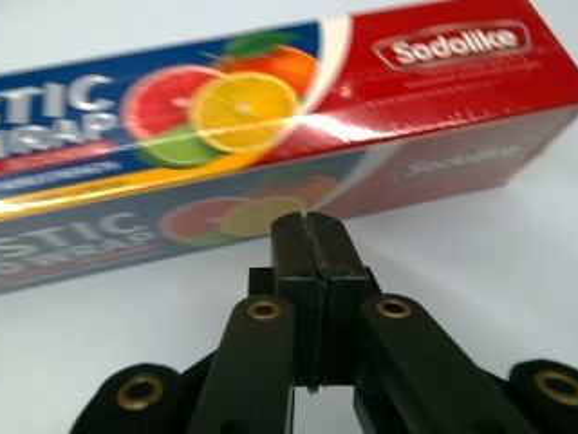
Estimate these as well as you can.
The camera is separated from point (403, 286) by 15.7 centimeters.
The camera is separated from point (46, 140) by 10.9 centimeters.
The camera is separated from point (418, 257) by 16.2 centimeters.
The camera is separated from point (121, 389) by 5.5 centimeters.
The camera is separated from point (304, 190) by 13.5 centimeters.
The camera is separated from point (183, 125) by 11.4 centimeters.
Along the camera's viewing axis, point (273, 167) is 11.6 centimeters out.
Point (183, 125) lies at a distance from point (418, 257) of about 10.6 centimeters.
